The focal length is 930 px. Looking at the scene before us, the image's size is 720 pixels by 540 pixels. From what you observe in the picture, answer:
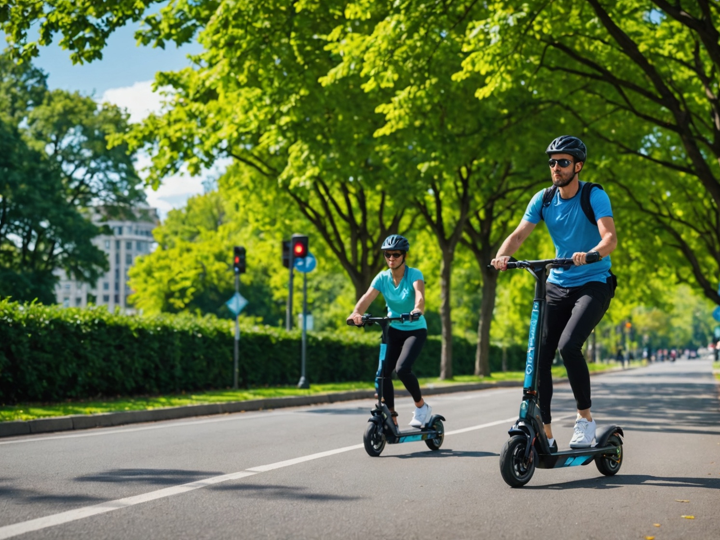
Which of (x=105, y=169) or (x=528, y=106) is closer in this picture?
(x=528, y=106)

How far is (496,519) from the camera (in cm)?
501

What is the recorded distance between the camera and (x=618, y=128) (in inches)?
815

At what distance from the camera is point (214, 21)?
1512cm

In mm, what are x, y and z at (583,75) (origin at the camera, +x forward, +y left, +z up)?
(15840, -3849, 3355)

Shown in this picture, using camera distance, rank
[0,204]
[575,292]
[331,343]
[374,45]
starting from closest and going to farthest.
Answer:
[575,292], [374,45], [331,343], [0,204]

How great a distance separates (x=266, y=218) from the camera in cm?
2995

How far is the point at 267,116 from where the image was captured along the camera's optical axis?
63.5 feet

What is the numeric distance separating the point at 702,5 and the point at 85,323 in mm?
10844

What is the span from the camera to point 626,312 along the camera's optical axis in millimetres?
58236

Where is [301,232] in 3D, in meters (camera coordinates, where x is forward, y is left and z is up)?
(30.49, 1.91, 1.23)

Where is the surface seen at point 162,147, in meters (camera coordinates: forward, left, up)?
(21.23, 4.49, 2.79)

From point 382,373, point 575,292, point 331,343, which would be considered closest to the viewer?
point 575,292

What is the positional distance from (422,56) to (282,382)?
11248mm

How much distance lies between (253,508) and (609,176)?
2088 centimetres

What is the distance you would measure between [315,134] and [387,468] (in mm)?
13490

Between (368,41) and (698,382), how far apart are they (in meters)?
23.8

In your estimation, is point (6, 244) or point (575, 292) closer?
point (575, 292)

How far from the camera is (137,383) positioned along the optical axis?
55.5 feet

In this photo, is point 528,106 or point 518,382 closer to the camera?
point 528,106

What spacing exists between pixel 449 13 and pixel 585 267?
9748 mm

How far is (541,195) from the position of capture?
630 cm

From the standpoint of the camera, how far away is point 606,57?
18732 millimetres
